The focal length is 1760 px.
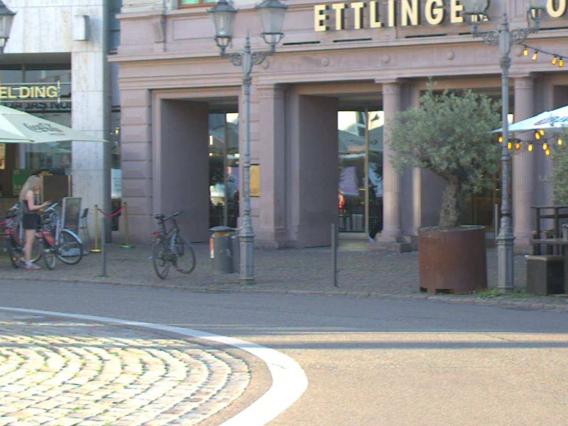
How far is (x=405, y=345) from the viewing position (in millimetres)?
15626

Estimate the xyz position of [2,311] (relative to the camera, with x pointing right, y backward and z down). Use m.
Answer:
(-3.17, -19.98, 1.10)

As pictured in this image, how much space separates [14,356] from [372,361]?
9.54 feet

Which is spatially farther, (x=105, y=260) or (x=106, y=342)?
(x=105, y=260)

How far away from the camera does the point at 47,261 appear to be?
30714 millimetres

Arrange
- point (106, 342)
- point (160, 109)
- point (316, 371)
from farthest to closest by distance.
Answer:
1. point (160, 109)
2. point (106, 342)
3. point (316, 371)

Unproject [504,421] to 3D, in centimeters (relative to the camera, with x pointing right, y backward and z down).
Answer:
(134, -1068, 126)

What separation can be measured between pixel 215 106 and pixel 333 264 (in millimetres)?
9189

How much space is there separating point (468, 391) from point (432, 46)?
2146 centimetres

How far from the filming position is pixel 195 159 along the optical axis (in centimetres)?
3813

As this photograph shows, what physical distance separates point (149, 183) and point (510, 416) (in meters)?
27.3

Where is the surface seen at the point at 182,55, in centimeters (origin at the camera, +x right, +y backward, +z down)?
(-212, -3699, -327)

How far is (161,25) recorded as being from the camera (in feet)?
123

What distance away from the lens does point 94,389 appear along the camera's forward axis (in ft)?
39.9

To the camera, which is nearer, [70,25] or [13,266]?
[13,266]

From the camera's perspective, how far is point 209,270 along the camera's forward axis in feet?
96.4

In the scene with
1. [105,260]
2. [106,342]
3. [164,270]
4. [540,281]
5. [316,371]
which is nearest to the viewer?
[316,371]

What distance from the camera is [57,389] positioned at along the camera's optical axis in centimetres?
1197

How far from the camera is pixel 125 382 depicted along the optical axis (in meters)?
12.6

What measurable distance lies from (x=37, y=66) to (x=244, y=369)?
97.3ft

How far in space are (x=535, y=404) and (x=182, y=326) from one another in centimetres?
702

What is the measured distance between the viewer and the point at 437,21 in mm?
33293
